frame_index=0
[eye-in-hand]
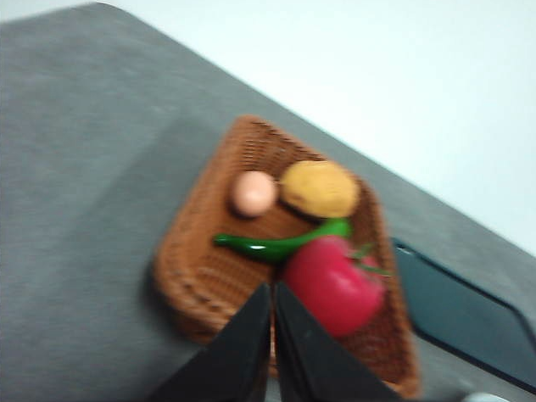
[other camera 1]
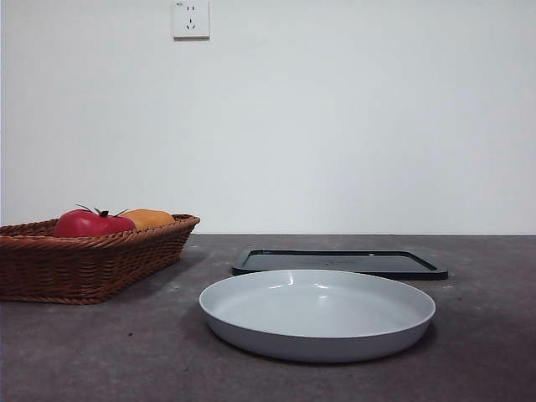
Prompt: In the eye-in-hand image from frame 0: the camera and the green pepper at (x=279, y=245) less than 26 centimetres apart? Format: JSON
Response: {"value": false}

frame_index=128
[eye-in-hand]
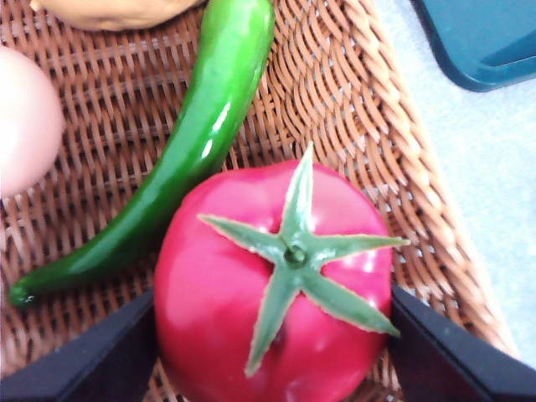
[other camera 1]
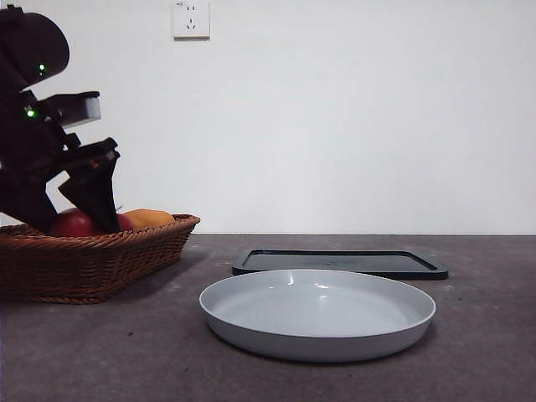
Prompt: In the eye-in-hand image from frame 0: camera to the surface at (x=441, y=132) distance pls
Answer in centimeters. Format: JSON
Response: {"value_cm": 76.4}

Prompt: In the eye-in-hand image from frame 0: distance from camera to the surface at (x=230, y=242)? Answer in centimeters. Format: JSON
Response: {"value_cm": 32.6}

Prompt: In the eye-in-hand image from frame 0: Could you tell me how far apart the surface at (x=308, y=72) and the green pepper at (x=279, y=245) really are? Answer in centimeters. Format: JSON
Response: {"value_cm": 46.1}

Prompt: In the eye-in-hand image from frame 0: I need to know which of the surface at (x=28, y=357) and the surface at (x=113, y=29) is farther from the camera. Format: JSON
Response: {"value": "surface at (x=113, y=29)"}

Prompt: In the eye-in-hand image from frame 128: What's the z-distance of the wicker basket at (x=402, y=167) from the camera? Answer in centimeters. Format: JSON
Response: {"value_cm": 13.7}

